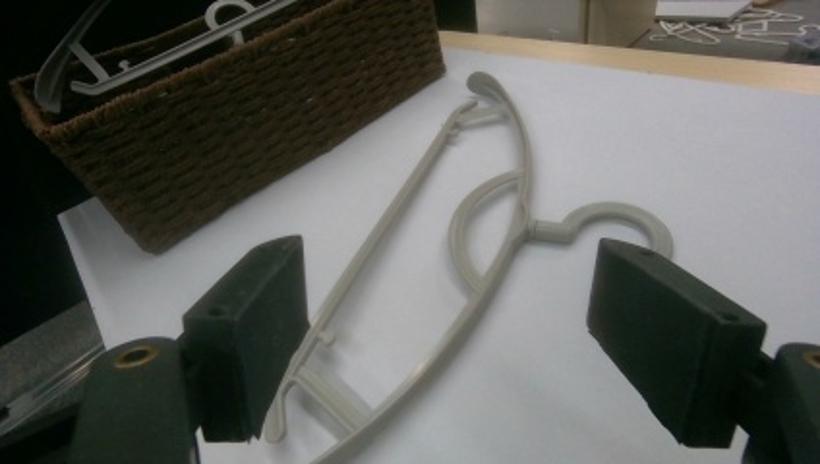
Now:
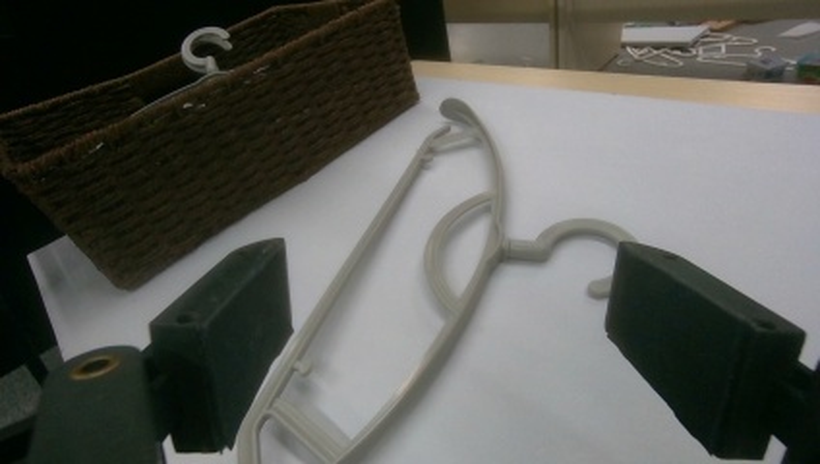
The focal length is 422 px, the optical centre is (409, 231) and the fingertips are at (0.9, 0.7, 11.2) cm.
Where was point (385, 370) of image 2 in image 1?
[407, 344]
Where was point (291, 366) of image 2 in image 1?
[315, 336]
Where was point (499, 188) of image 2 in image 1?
[527, 167]
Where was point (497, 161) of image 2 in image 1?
[525, 139]
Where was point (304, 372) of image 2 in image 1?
[328, 342]
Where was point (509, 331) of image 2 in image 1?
[532, 312]
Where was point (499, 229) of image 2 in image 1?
[525, 209]
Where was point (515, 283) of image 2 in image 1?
[539, 264]
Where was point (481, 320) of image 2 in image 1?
[504, 299]
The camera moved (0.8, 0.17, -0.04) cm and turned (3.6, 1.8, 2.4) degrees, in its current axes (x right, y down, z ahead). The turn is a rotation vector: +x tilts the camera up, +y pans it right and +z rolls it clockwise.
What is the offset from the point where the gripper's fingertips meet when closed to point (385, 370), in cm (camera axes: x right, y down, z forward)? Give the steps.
Match in image 1: (407, 344)
Lens distortion: small
Without the rotation = (407, 344) rotated by (-3.6, -1.8, -2.4) degrees = (399, 373)
Disparity in x = 399 - 385 = 14 px
Pixels from centre = 399 - 409 = -10 px
Depth = (focal length * move right - pixels from centre * move ahead) / disparity = (422 * 0.8 - (-10) * (-0.04)) / 14 = (337.6 - 0.4) / 14 = 337.2 / 14 = 24.1 cm
Right of the camera = (x - centre x) * depth / focal length = (385 - 409) * 24.1 / 422 = -1.4 cm
Down from the camera = (y - centre y) * depth / focal length = (370 - 231) * 24.1 / 422 = 7.9 cm
From the fingertips = (right, down, depth) - fingertips = (-1.4, 7.9, 24.1) - (0.9, 0.7, 11.2) = (-2.3, 7.2, 12.9) cm
Between the fingers? no
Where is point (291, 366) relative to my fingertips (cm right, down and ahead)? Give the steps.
Match in image 1: (315, 336)
Lens distortion: small, but the point shifts too little to triangulate reliably
Depth: about 24.7 cm
Right of the camera = (x - centre x) * depth / focal length = (291 - 409) * 24.7 / 422 = -6.9 cm
Down from the camera = (y - centre y) * depth / focal length = (366 - 231) * 24.7 / 422 = 7.9 cm
From the fingertips = (right, down, depth) - fingertips = (-6.9, 7.9, 24.7) - (0.9, 0.7, 11.2) = (-7.8, 7.2, 13.5) cm
Between the fingers? no
